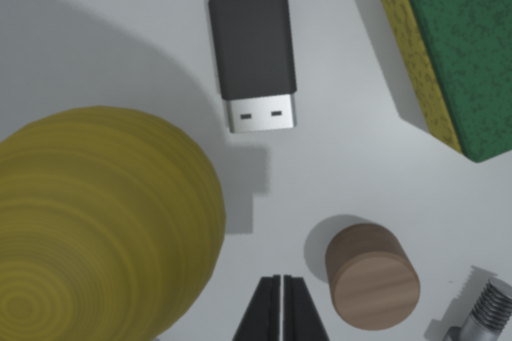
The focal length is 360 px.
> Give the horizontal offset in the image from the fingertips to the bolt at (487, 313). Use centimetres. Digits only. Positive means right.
7.6
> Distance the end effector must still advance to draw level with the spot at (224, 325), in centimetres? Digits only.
4.1
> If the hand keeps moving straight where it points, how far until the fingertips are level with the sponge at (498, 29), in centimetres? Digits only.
0.6
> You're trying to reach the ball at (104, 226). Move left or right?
left
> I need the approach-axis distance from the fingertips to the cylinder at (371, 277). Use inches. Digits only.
0.7
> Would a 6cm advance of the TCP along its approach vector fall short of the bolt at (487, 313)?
No.
